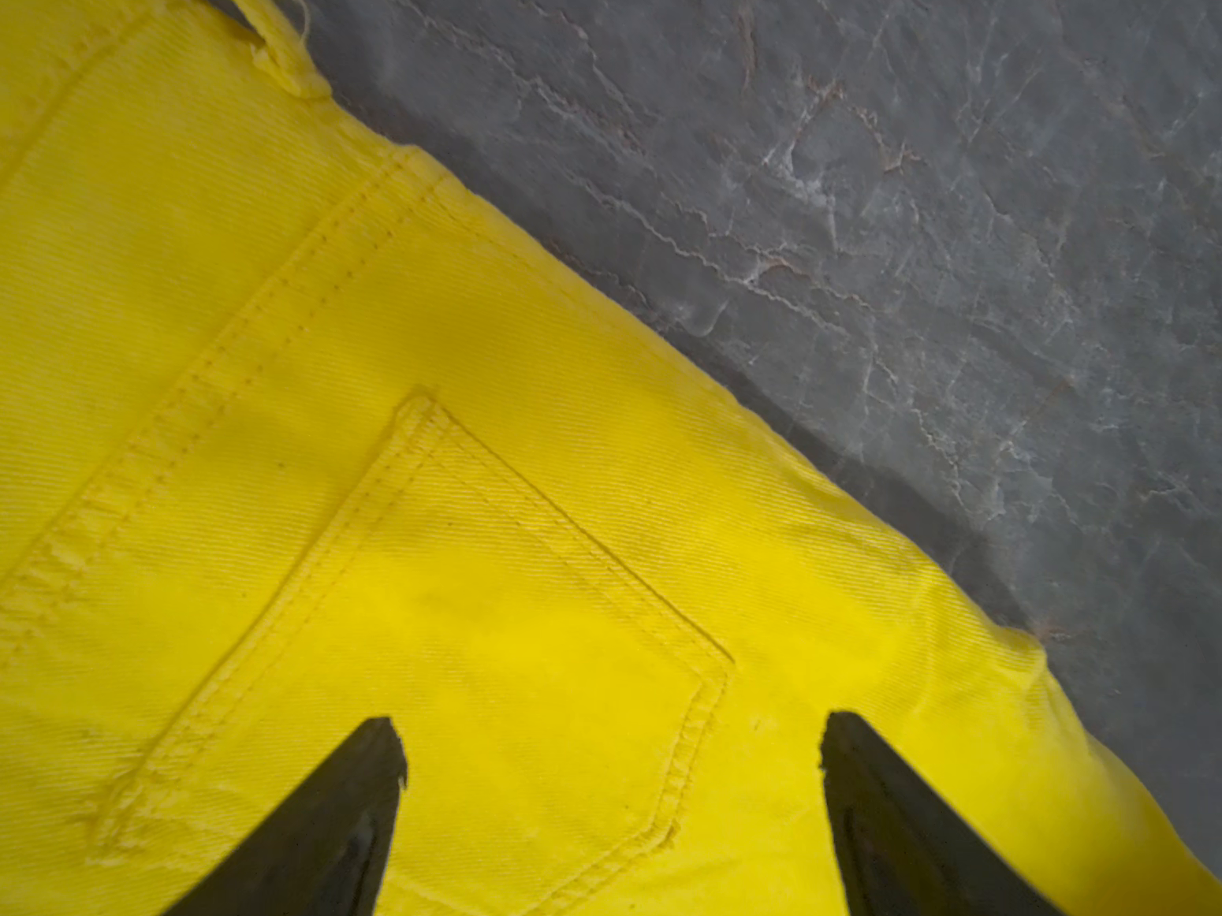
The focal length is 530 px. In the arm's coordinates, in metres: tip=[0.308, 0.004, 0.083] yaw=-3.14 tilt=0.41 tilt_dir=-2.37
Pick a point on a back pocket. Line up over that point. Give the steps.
Back pocket: pixel (489, 637)
Going straight down, the gripper lands at: (537, 608)
Error right in the picture ≈ -0.013 m
Error up in the picture ≈ -0.008 m
Picture right, in the arm's axes = (cos(yaw), sin(yaw)) = (cos(-3.14), sin(-3.14)) = (-1.000, -0.002)
Picture up, in the arm's axes = (-sin(yaw), cos(yaw)) = (0.002, -1.000)
Move = error right × picture right + error up × picture up = -0.013 × (-1.000, -0.002) + (-0.008) × (0.002, -1.000) = (0.013, 0.008) m
Goal = tip + move = (0.308, 0.004) + (0.013, 0.008) = (0.321, 0.012) m
Distance to move = √(0.013² + 0.008²) = 0.015 m
Lined up to begin with (within 0.02 m)? 0.015 < 0.02, so yes
